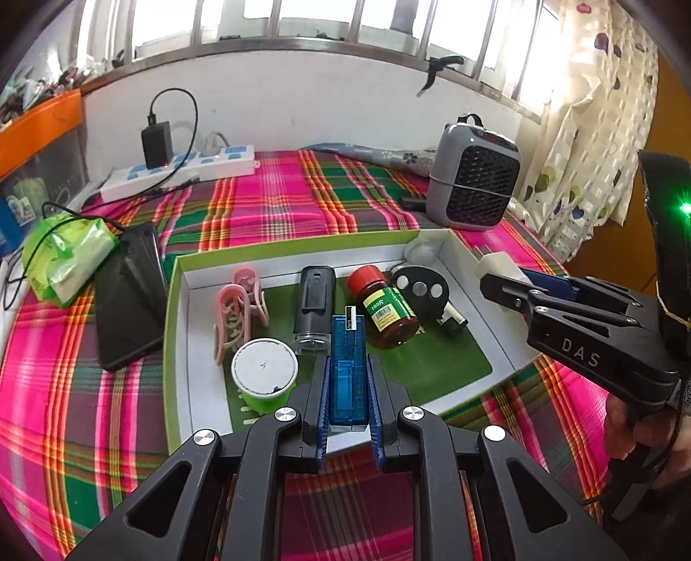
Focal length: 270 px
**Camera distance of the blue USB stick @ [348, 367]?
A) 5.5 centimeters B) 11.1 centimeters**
B) 11.1 centimeters

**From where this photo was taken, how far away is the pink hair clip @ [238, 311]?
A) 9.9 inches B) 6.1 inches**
B) 6.1 inches

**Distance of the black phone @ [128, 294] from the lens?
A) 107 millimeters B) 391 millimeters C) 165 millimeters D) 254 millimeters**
C) 165 millimeters

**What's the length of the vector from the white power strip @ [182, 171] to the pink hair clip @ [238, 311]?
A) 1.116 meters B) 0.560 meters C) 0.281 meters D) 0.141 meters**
C) 0.281 meters

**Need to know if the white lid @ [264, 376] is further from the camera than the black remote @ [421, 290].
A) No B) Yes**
A) No

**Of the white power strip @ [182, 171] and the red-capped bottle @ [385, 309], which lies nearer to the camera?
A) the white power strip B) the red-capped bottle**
B) the red-capped bottle

